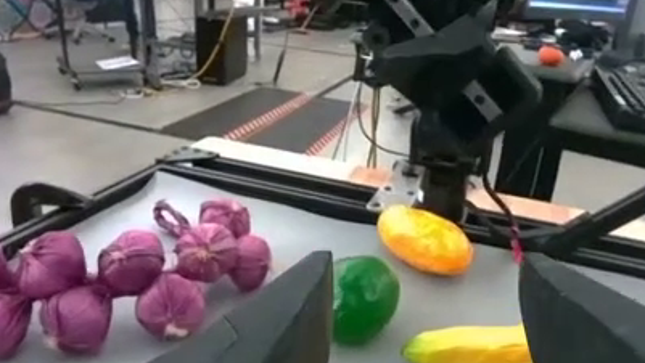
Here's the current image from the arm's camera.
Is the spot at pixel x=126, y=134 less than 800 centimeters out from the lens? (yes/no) yes
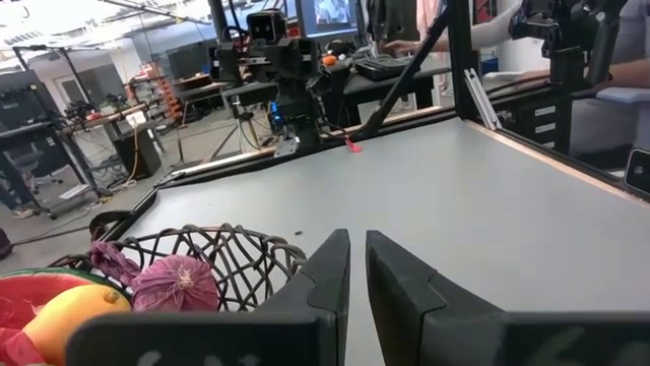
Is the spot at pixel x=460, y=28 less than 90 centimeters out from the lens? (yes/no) yes
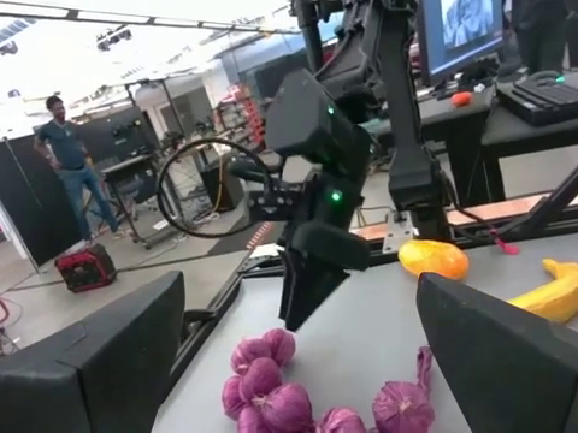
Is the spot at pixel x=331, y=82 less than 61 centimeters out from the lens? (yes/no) yes
